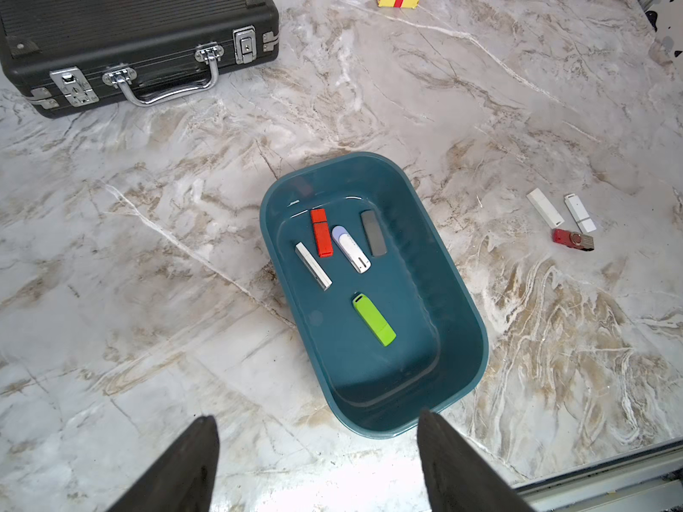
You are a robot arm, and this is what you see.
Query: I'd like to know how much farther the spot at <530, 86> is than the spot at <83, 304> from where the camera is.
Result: by 0.216 m
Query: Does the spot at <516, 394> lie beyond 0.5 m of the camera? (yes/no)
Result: no
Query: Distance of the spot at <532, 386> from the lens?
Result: That's 0.342 m.
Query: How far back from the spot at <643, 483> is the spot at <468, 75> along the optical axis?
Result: Just about 0.123 m.
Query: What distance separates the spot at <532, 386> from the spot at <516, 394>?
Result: I get 0.023 m.
